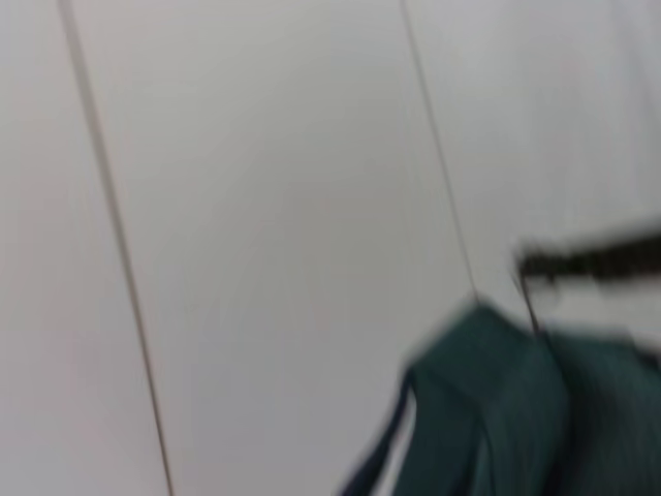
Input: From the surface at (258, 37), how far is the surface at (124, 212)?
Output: approximately 205 millimetres
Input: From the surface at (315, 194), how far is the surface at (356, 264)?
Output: approximately 74 millimetres
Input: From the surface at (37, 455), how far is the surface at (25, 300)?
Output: approximately 91 millimetres
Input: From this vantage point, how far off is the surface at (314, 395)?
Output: approximately 512 millimetres
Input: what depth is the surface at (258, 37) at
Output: approximately 539 millimetres
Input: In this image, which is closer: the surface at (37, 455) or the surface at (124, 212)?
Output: the surface at (37, 455)
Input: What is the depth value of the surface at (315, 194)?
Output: approximately 551 millimetres
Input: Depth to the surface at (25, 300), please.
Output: approximately 382 millimetres
